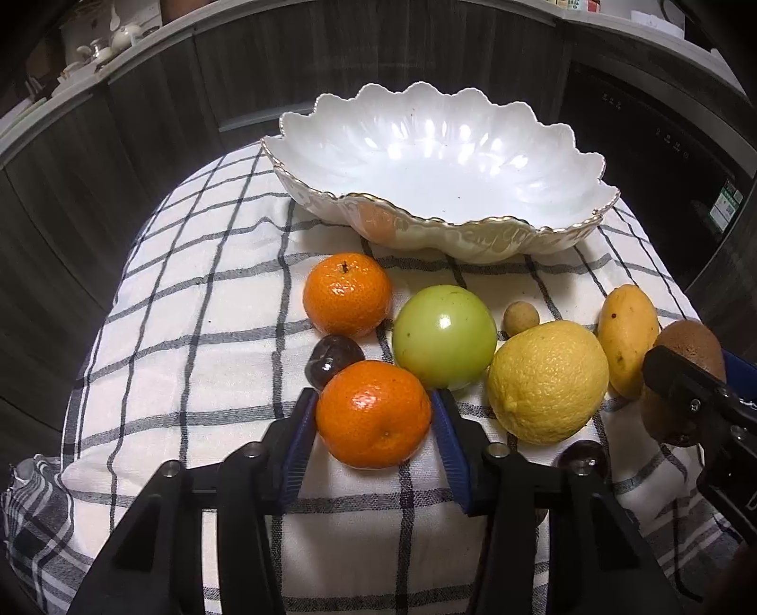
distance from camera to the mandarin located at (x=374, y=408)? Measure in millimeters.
Roughly 99 millimeters

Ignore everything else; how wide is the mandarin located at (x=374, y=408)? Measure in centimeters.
Roughly 4.3 centimeters

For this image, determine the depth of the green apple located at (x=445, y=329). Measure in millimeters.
Roughly 116 millimeters

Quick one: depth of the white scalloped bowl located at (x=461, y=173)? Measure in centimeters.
Roughly 25.0 centimeters

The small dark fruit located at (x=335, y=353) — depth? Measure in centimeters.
Roughly 13.5 centimeters

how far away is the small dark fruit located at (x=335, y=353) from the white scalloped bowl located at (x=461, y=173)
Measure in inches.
Roughly 8.8 inches

